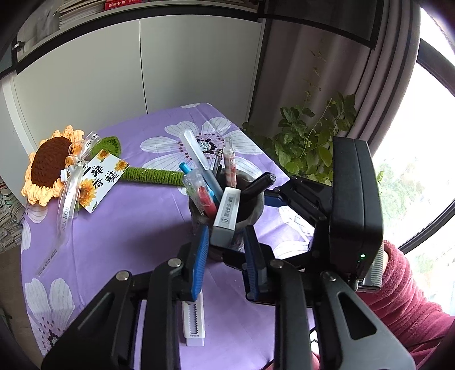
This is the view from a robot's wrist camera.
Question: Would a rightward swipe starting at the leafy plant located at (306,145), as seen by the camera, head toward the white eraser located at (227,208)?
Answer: No.

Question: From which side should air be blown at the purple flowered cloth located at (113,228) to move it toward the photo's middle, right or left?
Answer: Left.

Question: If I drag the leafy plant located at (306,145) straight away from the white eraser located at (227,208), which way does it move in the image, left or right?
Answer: Right.

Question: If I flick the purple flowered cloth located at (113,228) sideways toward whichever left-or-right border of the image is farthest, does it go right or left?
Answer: Right.

